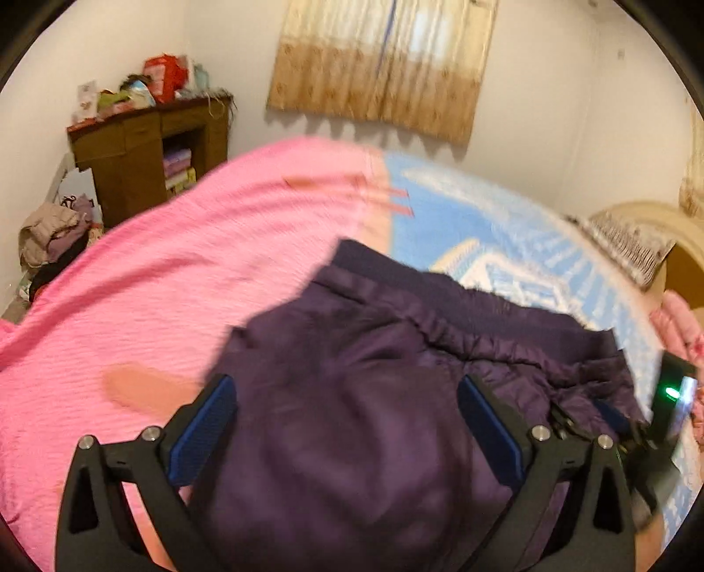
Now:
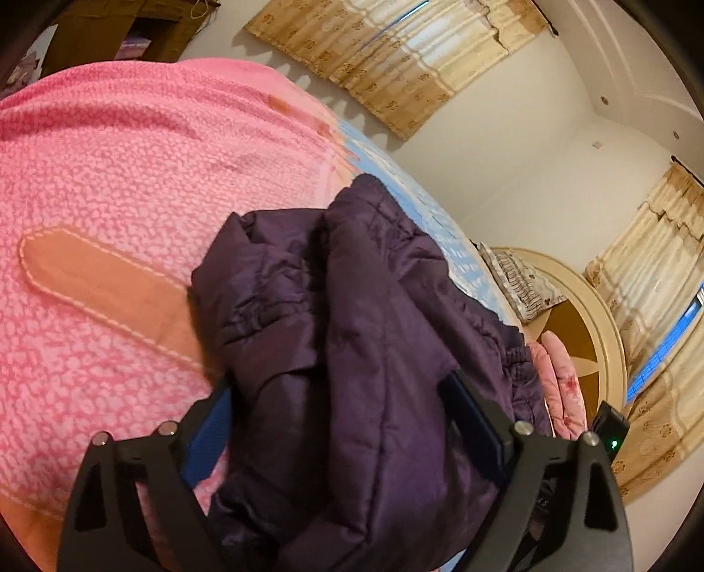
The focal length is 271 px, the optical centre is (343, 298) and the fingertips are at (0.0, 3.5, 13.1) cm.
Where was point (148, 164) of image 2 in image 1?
[172, 304]
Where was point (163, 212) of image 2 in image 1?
[186, 337]
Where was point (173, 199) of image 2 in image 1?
[193, 325]
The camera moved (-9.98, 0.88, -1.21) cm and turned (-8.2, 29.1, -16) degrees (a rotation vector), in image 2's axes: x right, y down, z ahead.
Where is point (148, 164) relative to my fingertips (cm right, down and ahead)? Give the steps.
In image 1: (172, 304)
Lens distortion: significant, but it mostly cancels in the depth
Without the rotation = (172, 304) rotated by (8.2, -29.1, 16) degrees = (-145, 138)
Disparity in x = -145 - 148 = -293 px
Pixels from centre = -145 - 343 = -488 px
Depth = (focal length * move right - pixels from centre * move ahead) / disparity = (271 * (-9.98) - (-488) * (-1.21)) / (-293) = (-2704.58 - 590.48) / (-293) = -3295.06 / (-293) = 11.2 cm
Right of the camera ≈ -11.3 cm
Down from the camera ≈ -7.8 cm
Offset = (right, down, depth) - fingertips = (-11.3, -7.8, 11.2) - (0.0, 3.5, 13.1) = (-11.3, -11.3, -1.9) cm
Would closing now pinch that exact spot? no
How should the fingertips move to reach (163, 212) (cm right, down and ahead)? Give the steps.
In image 1: (186, 337)
Lens distortion: significant, but it mostly cancels in the depth
Without the rotation = (186, 337) rotated by (8.2, -29.1, 16) degrees = (-113, 206)
Disparity in x = -113 - 163 = -276 px
Pixels from centre = -113 - 343 = -456 px
Depth = (focal length * move right - pixels from centre * move ahead) / disparity = (271 * (-9.98) - (-456) * (-1.21)) / (-276) = (-2704.58 - 551.76) / (-276) = -3256.34 / (-276) = 11.8 cm
Right of the camera ≈ -9.8 cm
Down from the camera ≈ -4.7 cm
Offset = (right, down, depth) - fingertips = (-9.8, -4.7, 11.8) - (0.0, 3.5, 13.1) = (-9.8, -8.2, -1.3) cm
Would closing now pinch that exact spot? no
